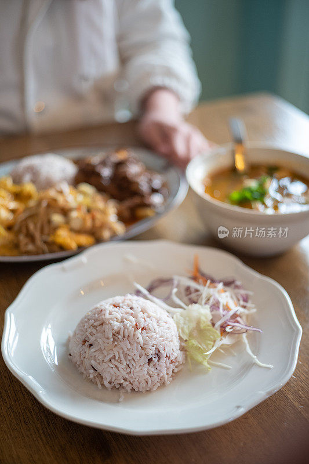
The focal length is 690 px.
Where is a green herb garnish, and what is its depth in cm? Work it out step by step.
Location: (250, 192)
Opposite edges: (230, 201), (268, 178)
Size in pixels = sqrt((268 - 230)^2 + (201 - 178)^2) = 44 px
Actual size: about 4.9 cm
Depth = focal length * actual size / size in pixels = 690 * 4.9 / 44 = 76.8 cm
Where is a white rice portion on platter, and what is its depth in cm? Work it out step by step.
Location: (127, 344)
Opposite edges: (70, 337), (184, 354)
Size in pixels = sqrt((184 - 70)^2 + (354 - 337)^2) = 115 px
Actual size: about 10.1 cm
Depth = focal length * actual size / size in pixels = 690 * 10.1 / 115 = 60.6 cm
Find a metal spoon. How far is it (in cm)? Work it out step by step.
Location: (239, 144)
Opposite edges: (236, 118), (242, 173)
Size in pixels = sqrt((242 - 236)^2 + (173 - 118)^2) = 55 px
Actual size: about 6.8 cm
Depth = focal length * actual size / size in pixels = 690 * 6.8 / 55 = 85.3 cm
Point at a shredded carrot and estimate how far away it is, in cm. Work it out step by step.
Location: (197, 273)
Opposite edges: (194, 254), (204, 285)
Size in pixels = sqrt((204 - 194)^2 + (285 - 254)^2) = 33 px
Actual size: about 3.3 cm
Depth = focal length * actual size / size in pixels = 690 * 3.3 / 33 = 69.0 cm
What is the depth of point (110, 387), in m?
0.598
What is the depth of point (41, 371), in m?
0.606
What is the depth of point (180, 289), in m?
0.702
